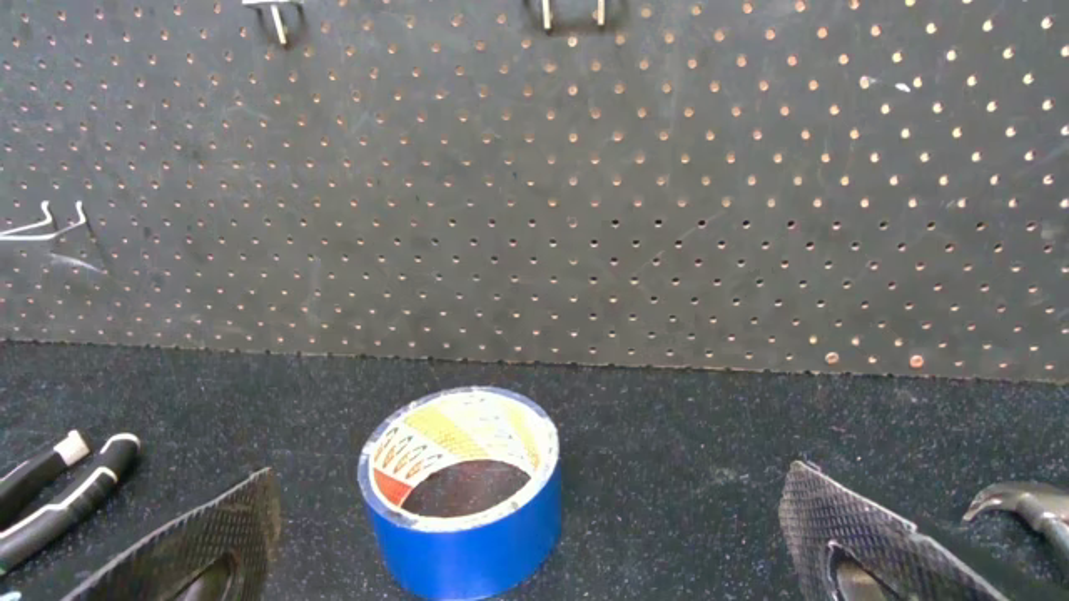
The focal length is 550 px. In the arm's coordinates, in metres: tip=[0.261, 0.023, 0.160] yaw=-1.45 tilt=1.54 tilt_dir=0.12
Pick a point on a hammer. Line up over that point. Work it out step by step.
Hammer: pixel (1033, 499)
Where the gripper would land: below the image
Gap right in the image ~ 0.222 m
Gap up in the image ~ 0.106 m
Image right, in the arm's axes = (cos(yaw), sin(yaw)) = (cos(-1.45), sin(-1.45)) = (0.121, -0.993)
Image up, in the arm's axes = (-sin(yaw), cos(yaw)) = (0.993, 0.121)
Move = gap right * image right + gap up * image up = 0.222 * (0.121, -0.993) + 0.106 * (0.993, 0.121) = (0.132, -0.208) m
Goal = tip + move = (0.261, 0.023) + (0.132, -0.208) = (0.393, -0.185) m
Distance to move = sqrt(0.132**2 + (-0.208)**2) = 0.246 m
Lined up before the move (within 0.02 m)? 0.246 >= 0.02, so no
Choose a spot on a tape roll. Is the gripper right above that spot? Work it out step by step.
Tape roll: pixel (458, 474)
Where the gripper would land: below the image
Gap right in the image ~ -0.050 m
Gap up in the image ~ 0.143 m
Image right, in the arm's axes = (cos(yaw), sin(yaw)) = (cos(-1.45), sin(-1.45)) = (0.121, -0.993)
Image up, in the arm's axes = (-sin(yaw), cos(yaw)) = (0.993, 0.121)
Move = gap right * image right + gap up * image up = -0.050 * (0.121, -0.993) + 0.143 * (0.993, 0.121) = (0.136, 0.067) m
Goal = tip + move = (0.261, 0.023) + (0.136, 0.067) = (0.397, 0.090) m
Distance to move = sqrt(0.136**2 + 0.067**2) = 0.152 m
Lined up (within 0.02 m)? 0.152 >= 0.02, so no
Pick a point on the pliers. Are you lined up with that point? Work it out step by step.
Pliers: pixel (27, 535)
Where the gripper would land: below the image
Gap right in the image ~ -0.263 m
Gap up in the image ~ 0.104 m
Image right, in the arm's axes = (cos(yaw), sin(yaw)) = (cos(-1.45), sin(-1.45)) = (0.121, -0.993)
Image up, in the arm's axes = (-sin(yaw), cos(yaw)) = (0.993, 0.121)
Move = gap right * image right + gap up * image up = -0.263 * (0.121, -0.993) + 0.104 * (0.993, 0.121) = (0.071, 0.274) m
Goal = tip + move = (0.261, 0.023) + (0.071, 0.274) = (0.332, 0.297) m
Distance to move = sqrt(0.071**2 + 0.274**2) = 0.283 m
Lined up (within 0.02 m)? 0.283 >= 0.02, so no
